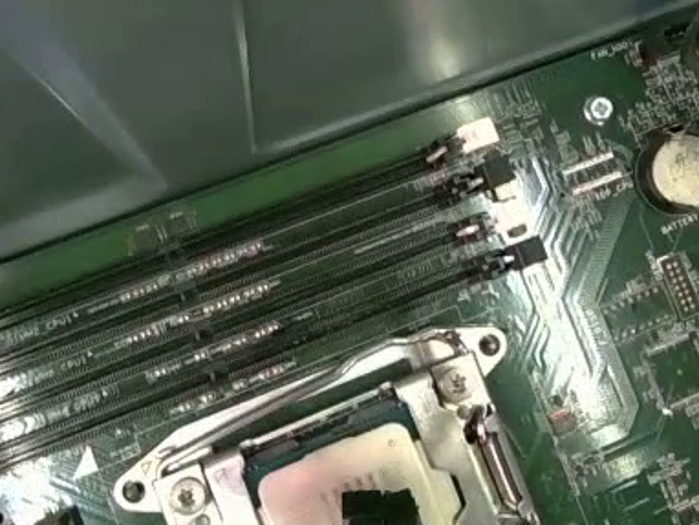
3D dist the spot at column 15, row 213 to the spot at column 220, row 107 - 5.7 centimetres.
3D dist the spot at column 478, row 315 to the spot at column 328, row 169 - 5.3 centimetres.
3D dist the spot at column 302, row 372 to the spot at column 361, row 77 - 7.4 centimetres.
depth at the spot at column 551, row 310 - 19.0 centimetres.
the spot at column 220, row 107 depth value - 12.8 centimetres.
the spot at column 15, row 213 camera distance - 15.3 centimetres.
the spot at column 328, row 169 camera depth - 18.4 centimetres.
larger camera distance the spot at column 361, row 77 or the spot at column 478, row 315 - The spot at column 478, row 315.
